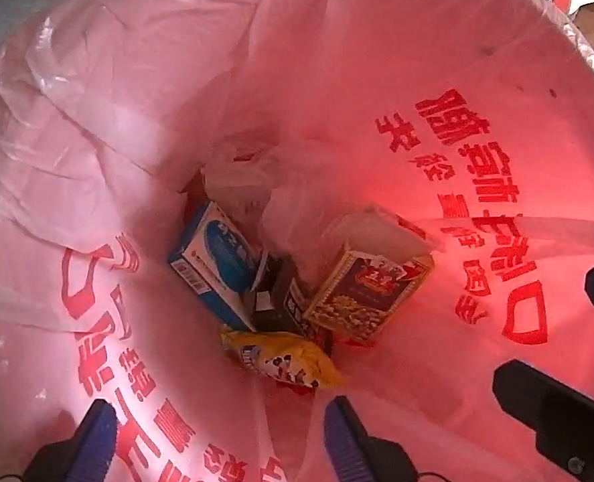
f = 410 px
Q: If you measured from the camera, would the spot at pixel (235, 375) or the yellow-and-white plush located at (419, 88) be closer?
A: Not visible.
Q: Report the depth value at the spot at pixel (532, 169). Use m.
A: 0.180
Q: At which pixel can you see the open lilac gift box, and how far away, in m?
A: Not in view.
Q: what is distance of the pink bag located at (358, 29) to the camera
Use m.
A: 0.152
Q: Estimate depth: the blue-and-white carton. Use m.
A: 0.290
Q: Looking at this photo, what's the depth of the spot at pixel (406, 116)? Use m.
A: 0.211
